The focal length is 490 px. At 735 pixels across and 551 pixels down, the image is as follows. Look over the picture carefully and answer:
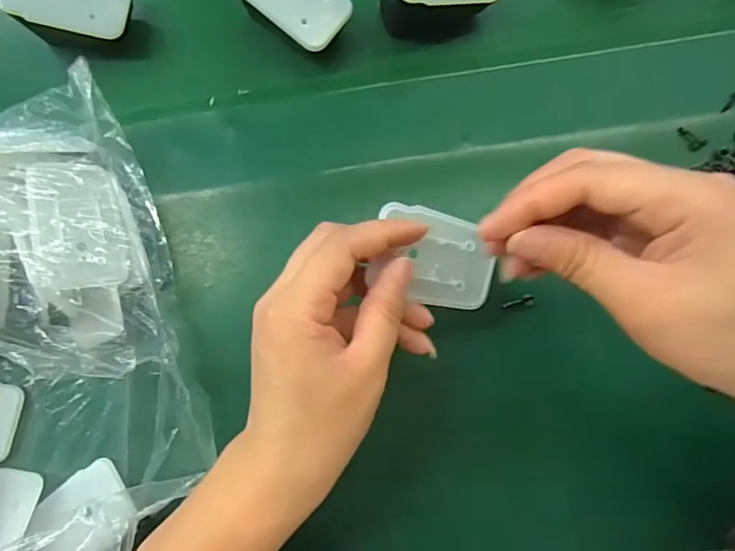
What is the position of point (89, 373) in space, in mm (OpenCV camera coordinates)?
(-131, 46, 223)

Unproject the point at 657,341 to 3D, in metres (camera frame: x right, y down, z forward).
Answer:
(0.105, 0.024, 0.183)

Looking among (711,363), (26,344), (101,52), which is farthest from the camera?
(101,52)

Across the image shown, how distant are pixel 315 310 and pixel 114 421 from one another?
0.165 metres

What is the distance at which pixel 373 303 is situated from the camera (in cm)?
21.3

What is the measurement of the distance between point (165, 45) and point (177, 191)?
4.22 inches

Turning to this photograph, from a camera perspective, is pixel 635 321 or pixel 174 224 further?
pixel 174 224

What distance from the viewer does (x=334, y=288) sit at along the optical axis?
201mm

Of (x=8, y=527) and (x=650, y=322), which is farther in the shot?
(x=8, y=527)

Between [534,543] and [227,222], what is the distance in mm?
260

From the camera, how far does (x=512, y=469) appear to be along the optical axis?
0.975ft

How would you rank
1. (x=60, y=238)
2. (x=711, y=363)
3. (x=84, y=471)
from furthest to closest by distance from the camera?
1. (x=84, y=471)
2. (x=60, y=238)
3. (x=711, y=363)

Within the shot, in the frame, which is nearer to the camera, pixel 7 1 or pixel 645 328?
pixel 645 328

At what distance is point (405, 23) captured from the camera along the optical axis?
0.320 m

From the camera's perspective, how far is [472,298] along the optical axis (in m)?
0.255

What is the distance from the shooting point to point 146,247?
27.2cm

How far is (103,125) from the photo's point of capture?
273 mm

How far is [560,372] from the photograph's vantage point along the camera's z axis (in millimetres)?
294

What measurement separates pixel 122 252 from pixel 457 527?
248 millimetres

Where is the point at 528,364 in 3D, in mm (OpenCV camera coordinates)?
(96, 54, 299)

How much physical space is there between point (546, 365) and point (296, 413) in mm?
170

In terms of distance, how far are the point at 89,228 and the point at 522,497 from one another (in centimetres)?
28.8

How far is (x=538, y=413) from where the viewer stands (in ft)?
0.981
